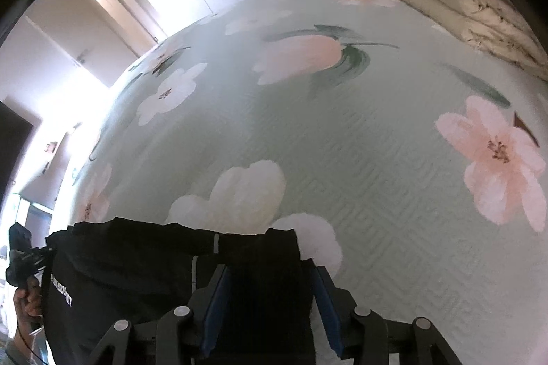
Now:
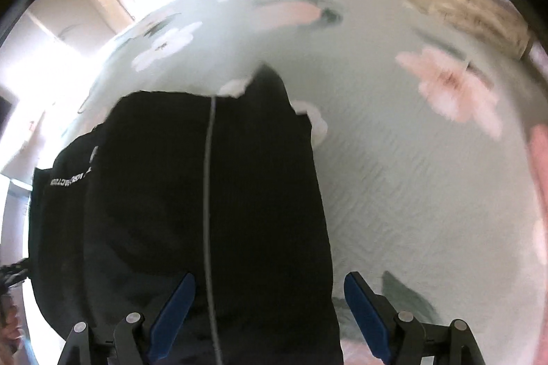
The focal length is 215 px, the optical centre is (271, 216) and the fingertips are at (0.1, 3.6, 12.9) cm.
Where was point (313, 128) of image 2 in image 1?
[323, 261]
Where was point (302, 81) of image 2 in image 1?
[316, 176]
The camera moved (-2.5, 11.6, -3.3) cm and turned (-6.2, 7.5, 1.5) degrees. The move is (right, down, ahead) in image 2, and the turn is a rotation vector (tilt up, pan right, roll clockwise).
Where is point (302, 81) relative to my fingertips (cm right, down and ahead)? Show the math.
In image 1: (316, 176)
Lens distortion: too large to triangulate
Depth by eye ≈ 24.5 cm
Right of the camera ≈ 4.2 cm
Down from the camera ≈ -18.1 cm
Offset = (right, down, depth) − fingertips = (4.2, -18.1, 24.5) − (0.1, 3.6, 12.9) = (4.1, -21.7, 11.6) cm
Is that point where the fingertips would close? no
